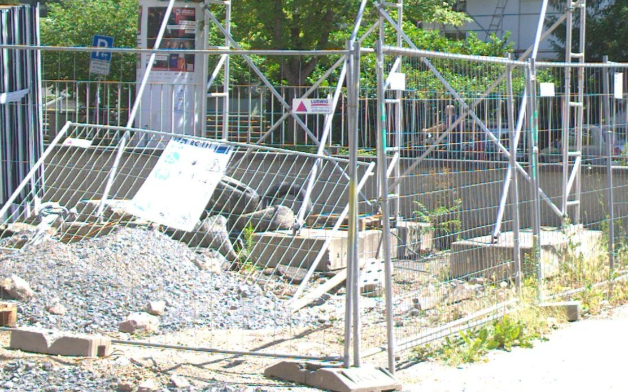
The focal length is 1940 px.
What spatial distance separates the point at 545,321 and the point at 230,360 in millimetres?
2836

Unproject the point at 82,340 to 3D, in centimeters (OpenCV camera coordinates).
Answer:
(-137, 85, 1156)

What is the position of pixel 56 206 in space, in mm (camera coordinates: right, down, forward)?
(-2868, 110, 21671)

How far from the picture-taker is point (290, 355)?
40.9ft

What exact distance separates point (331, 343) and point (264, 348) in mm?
534

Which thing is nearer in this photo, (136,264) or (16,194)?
(136,264)

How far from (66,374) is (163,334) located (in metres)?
2.10

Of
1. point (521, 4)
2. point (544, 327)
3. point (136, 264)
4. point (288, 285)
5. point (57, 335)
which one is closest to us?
point (57, 335)

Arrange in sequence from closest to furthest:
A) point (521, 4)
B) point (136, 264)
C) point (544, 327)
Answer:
1. point (544, 327)
2. point (136, 264)
3. point (521, 4)

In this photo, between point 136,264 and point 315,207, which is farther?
point 315,207

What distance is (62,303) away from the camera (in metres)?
13.5

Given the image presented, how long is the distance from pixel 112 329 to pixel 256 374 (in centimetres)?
199

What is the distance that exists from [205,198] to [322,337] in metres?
5.48

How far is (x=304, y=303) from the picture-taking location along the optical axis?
16304 millimetres

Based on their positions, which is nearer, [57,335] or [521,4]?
[57,335]

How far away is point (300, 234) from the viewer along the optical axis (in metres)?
18.4

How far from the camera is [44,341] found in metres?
11.7

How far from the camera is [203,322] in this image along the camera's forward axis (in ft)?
44.8

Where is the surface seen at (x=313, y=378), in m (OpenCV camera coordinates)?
(0.00, 1.05, 11.18)

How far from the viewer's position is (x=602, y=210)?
65.6 ft

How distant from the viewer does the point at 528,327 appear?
13.6 metres

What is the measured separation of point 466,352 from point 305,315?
2488 mm

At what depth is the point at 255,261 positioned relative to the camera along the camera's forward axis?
1808 centimetres
